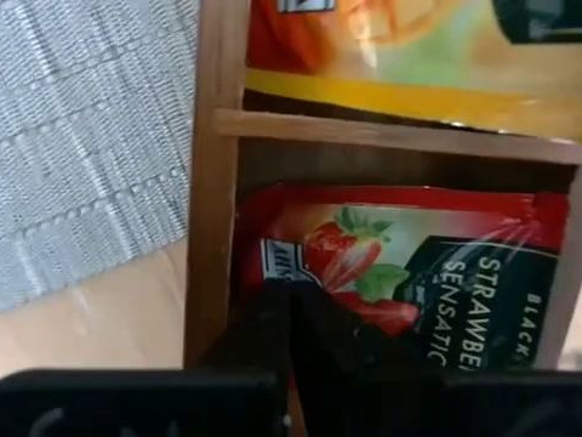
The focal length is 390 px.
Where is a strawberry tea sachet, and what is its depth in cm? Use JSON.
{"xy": [433, 259], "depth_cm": 9.9}
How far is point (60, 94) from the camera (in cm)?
9.9
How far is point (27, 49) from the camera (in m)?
0.096
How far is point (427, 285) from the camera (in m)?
0.100
